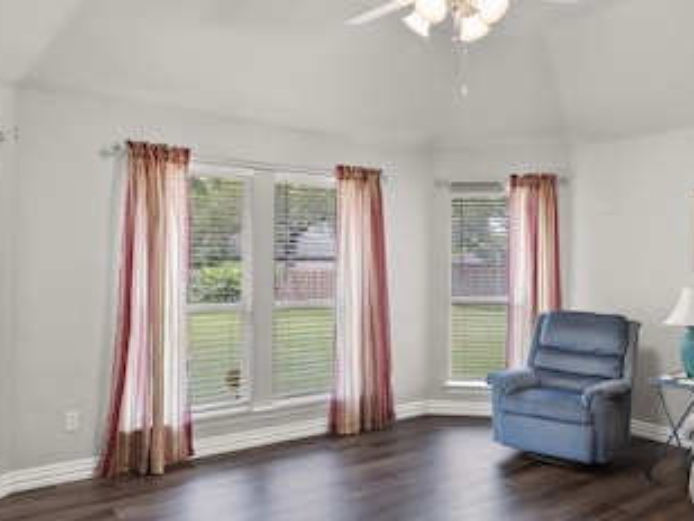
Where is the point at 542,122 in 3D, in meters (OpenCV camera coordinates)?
(1.59, -1.11, 5.19)

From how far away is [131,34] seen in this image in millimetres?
3818

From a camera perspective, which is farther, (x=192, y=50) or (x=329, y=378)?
(x=329, y=378)

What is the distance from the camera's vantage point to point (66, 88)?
13.3 feet

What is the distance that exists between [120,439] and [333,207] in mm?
2367

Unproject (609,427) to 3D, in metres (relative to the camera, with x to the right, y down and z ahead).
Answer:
(1.71, 1.09, 4.09)

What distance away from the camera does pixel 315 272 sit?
5234 millimetres

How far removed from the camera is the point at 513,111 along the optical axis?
5141mm

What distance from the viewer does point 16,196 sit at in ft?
12.9

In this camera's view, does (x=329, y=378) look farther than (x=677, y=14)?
Yes

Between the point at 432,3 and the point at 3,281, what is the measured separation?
2840 mm

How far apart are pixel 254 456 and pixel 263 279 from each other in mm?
1301

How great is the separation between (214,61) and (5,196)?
1.47 metres

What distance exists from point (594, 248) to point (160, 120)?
11.5 ft

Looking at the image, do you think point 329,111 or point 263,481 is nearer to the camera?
point 263,481

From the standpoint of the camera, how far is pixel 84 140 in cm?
418

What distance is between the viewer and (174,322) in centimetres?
438

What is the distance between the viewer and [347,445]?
4.81 m

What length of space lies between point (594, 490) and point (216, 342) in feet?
9.04

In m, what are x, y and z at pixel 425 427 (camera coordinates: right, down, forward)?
(0.66, 1.39, 5.27)

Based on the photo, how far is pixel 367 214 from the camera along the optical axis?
5283 millimetres
